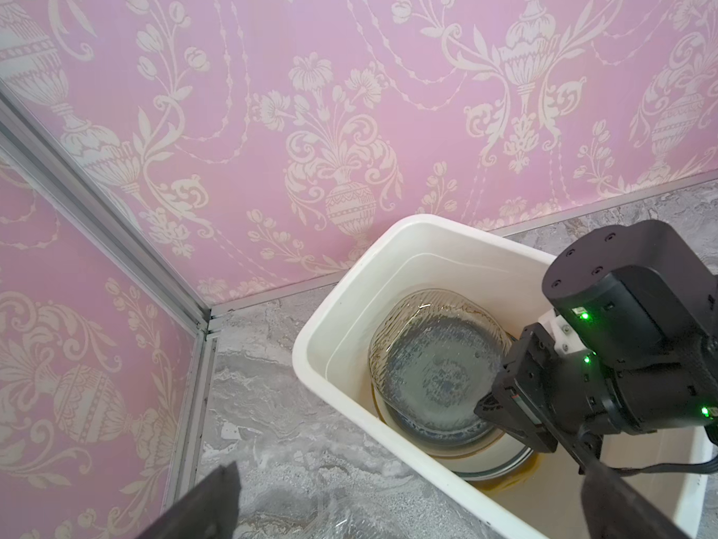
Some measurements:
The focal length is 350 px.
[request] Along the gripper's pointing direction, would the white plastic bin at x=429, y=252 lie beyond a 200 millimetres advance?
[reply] yes
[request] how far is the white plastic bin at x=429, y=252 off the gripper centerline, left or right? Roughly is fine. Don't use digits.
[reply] right: thirty-one millimetres
